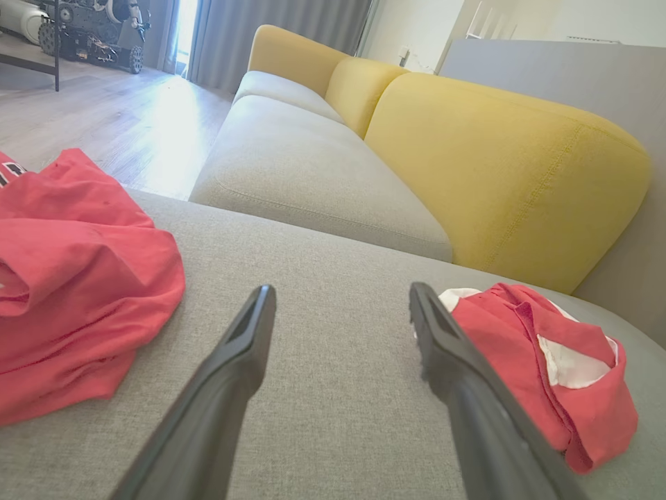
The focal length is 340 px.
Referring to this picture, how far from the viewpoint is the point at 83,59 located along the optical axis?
2.553 metres

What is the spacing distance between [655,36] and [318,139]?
44.46 inches

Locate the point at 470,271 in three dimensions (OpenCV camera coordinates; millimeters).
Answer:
(220, 35, 534)

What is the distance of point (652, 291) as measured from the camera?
680mm

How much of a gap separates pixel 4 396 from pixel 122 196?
189 millimetres

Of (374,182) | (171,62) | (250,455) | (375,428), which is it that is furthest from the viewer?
(171,62)

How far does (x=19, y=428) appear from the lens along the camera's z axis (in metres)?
0.162

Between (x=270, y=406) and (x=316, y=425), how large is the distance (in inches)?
1.25

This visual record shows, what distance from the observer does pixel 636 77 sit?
810 millimetres

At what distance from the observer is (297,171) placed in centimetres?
71.4

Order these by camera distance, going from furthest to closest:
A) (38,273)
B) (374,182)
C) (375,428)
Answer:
(374,182), (375,428), (38,273)

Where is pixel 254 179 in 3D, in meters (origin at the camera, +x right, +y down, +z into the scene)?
(-0.146, -0.131, 0.643)

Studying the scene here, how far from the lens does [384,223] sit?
70.2 cm

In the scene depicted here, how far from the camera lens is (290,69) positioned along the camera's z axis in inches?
104.73

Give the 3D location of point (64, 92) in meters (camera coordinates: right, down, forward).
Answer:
(-1.417, -0.831, 1.791)

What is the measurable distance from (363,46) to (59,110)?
2541mm

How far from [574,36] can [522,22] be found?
0.407 m

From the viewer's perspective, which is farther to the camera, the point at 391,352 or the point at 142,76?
the point at 142,76

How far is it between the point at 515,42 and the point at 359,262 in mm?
1338

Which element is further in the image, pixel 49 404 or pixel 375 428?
pixel 375 428

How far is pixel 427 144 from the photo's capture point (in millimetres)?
1070

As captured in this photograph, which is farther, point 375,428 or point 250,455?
point 375,428

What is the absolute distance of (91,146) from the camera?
53.08 inches
